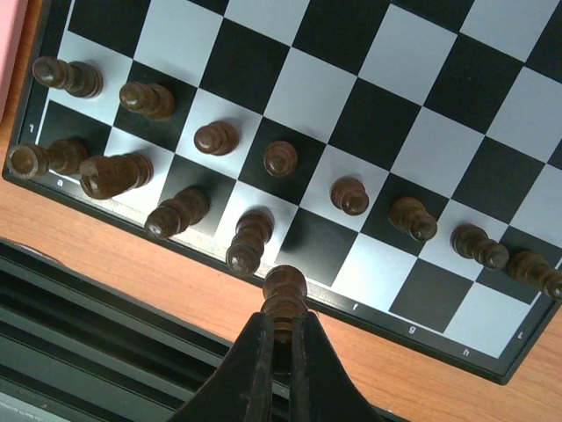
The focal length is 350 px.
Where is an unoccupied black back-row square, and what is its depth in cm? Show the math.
Location: (313, 243)
Endpoints: (287, 234), (344, 260)
Span in the image = √((344 − 287)² + (260 − 234)²) = 63 px
Actual span ≈ 3.1 cm
Depth = focal length × actual span ÷ span in the image = 350 × 3.1 ÷ 63 = 17.2 cm
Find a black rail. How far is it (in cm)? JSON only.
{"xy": [105, 325], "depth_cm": 22.0}
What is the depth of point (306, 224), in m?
0.165
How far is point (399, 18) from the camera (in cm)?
14.4
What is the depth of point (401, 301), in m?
0.173
